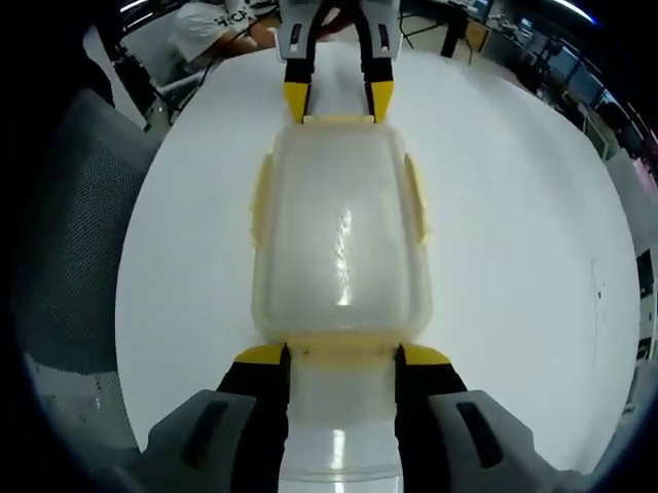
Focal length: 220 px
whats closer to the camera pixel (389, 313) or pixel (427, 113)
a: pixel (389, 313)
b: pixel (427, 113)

a

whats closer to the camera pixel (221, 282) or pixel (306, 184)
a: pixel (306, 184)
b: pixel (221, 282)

b

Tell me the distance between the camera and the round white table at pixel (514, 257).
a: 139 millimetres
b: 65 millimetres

a

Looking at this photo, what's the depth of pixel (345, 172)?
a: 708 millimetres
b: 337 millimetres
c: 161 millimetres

c

